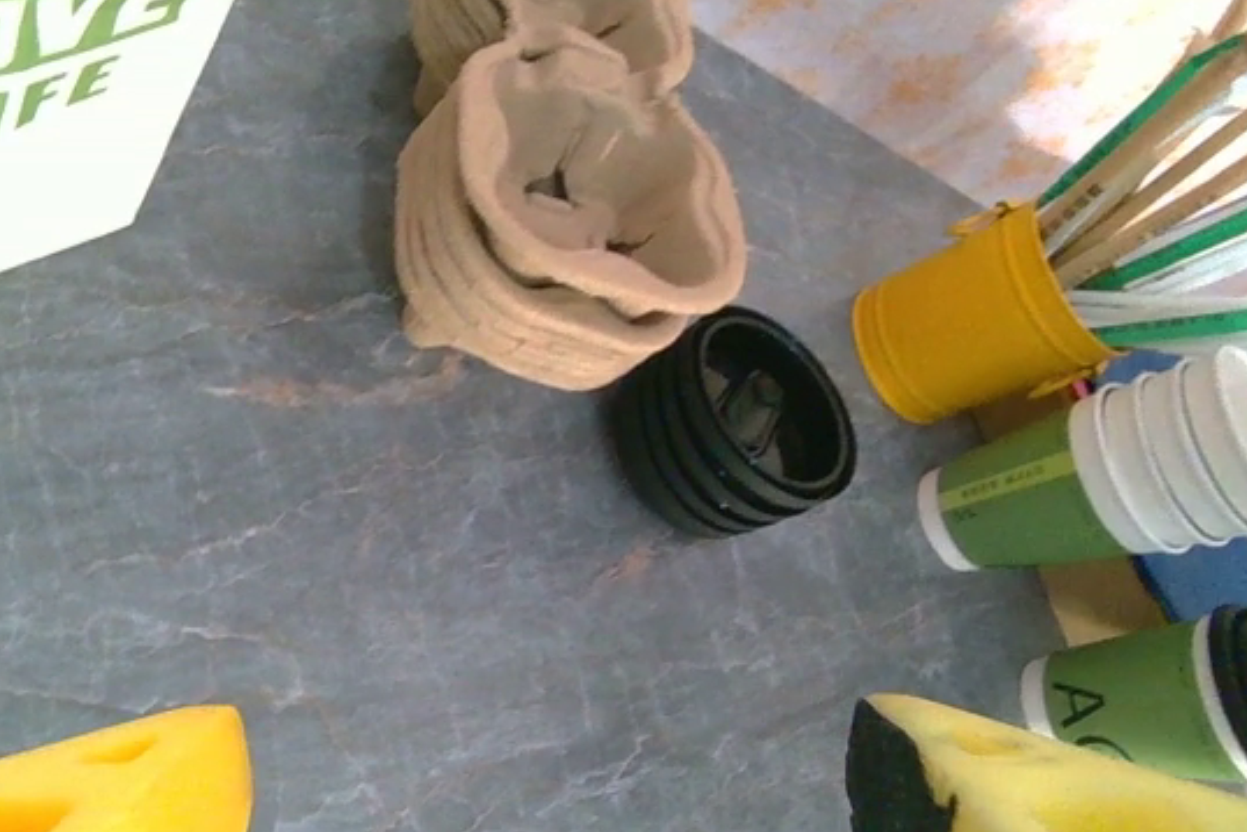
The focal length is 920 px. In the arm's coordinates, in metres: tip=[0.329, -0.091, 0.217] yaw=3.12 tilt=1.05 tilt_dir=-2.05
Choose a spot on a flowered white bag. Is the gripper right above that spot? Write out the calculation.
Flowered white bag: pixel (15, 10)
Spot straight below the gripper: (91, 800)
Error right in the picture ≈ -0.067 m
Error up in the picture ≈ 0.131 m
Picture right, in the arm's axes = (cos(yaw), sin(yaw)) = (cos(3.12), sin(3.12)) = (-1.000, 0.022)
Picture up, in the arm's axes = (-sin(yaw), cos(yaw)) = (-0.022, -1.000)
Move = error right × picture right + error up × picture up = -0.067 × (-1.000, 0.022) + 0.131 × (-0.022, -1.000) = (0.064, -0.132) m
New position = tip + move = (0.329, -0.091) + (0.064, -0.132) = (0.393, -0.223) m
Distance to move = √(0.064² + (-0.132)²) = 0.147 m
Lined up (within 0.02 m)? 0.147 ≥ 0.02, so no
